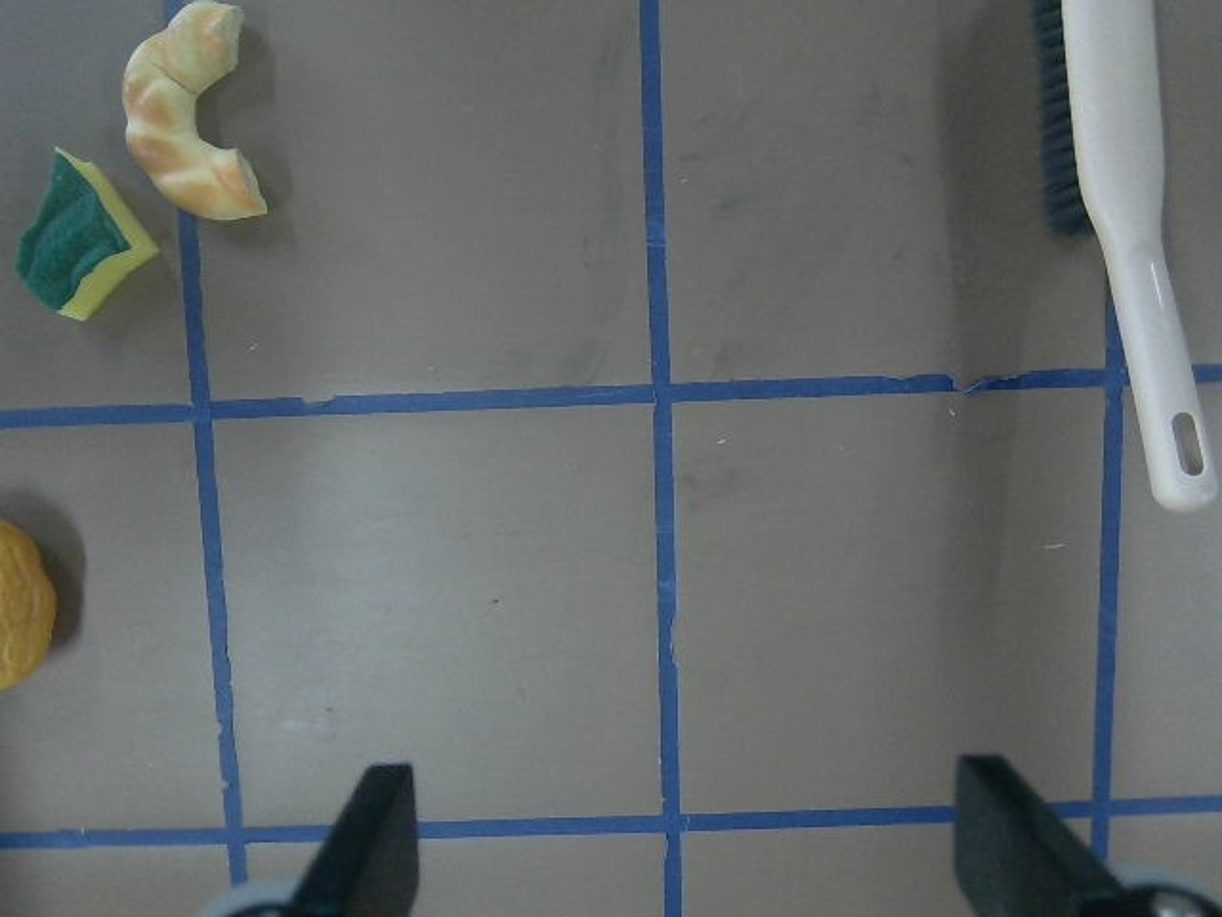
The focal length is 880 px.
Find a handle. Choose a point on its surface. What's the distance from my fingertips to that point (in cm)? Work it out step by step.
Where the fingertips would meet: at (682, 784), depth ≈ 16.0 cm
Handle: at (1177, 453), depth ≈ 38.5 cm
Ahead = object depth − fingertip depth = 38.5 − 16.0 = 22.5 cm
Right of the fingertips ≈ 23.2 cm
Down from the fingertips ≈ -6.0 cm
Total distance = √(ahead² + right² + down²) = √(22.5² + 23.2² + (-6.0)²) = 32.9 cm
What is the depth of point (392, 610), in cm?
48.3
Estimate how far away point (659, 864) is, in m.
0.498
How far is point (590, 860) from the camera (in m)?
0.498
